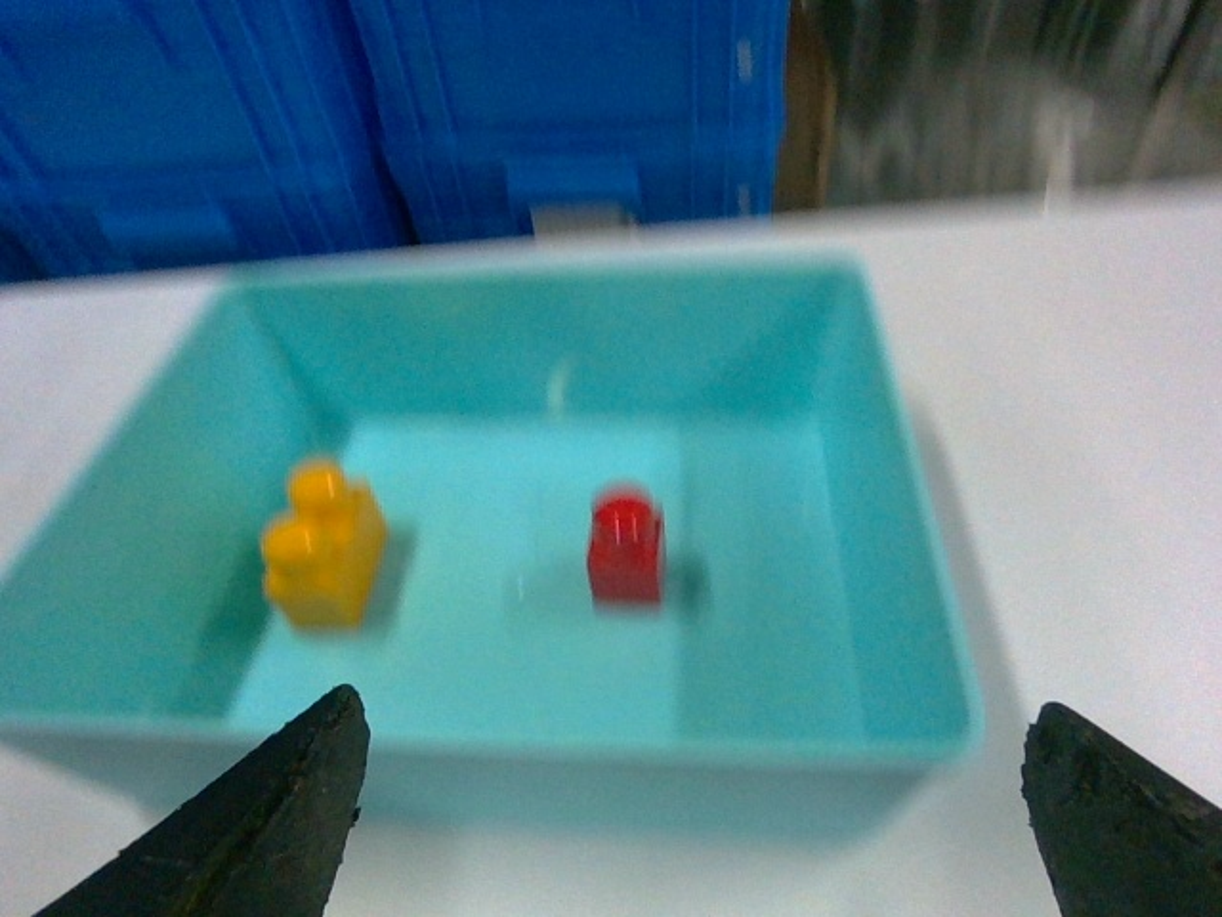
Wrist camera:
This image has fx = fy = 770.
**Question:** What's the orange brick @ x=321, y=551's width in cm?
**Answer:** 5.2

**Question:** Tell me the distance from the camera to the orange brick @ x=321, y=551. (Unit: cm)
**Answer:** 32.2

**Question:** For this image, determine the depth of the blue box @ x=900, y=476. (Unit: cm)
**Answer:** 27.0

